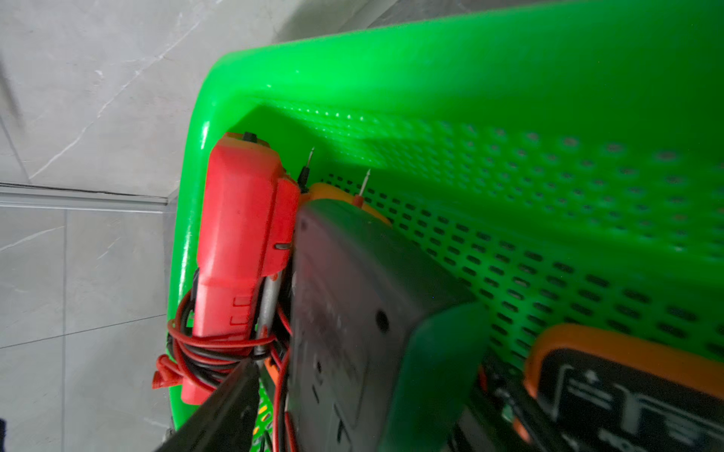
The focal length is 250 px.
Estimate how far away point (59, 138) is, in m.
0.369
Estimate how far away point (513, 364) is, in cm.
12.5
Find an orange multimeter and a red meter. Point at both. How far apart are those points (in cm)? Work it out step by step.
Orange multimeter: pixel (627, 394), depth ≈ 8.0 cm
Red meter: pixel (252, 193), depth ≈ 13.6 cm
Offset in the image plane ≈ 15.4 cm
Depth offset = 13.6 − 8.0 = 5.6 cm
Distance = √(offset in the image plane² + depth offset²) = √(15.4² + 5.6²) = 16.4 cm
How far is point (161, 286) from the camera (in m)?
0.686
